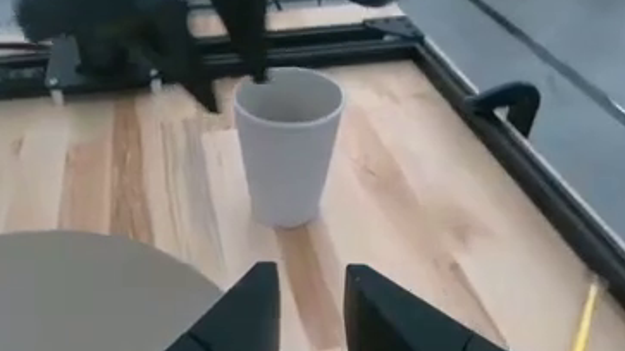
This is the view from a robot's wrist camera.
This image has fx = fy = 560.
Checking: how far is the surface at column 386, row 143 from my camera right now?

55.4 cm

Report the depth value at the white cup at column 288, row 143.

39.0 cm

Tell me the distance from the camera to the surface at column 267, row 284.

9.4 cm

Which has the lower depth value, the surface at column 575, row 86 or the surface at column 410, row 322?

The surface at column 410, row 322

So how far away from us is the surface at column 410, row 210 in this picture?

47.8 cm

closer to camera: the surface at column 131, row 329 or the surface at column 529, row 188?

The surface at column 131, row 329

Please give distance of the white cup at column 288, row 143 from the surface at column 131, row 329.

16.6 cm

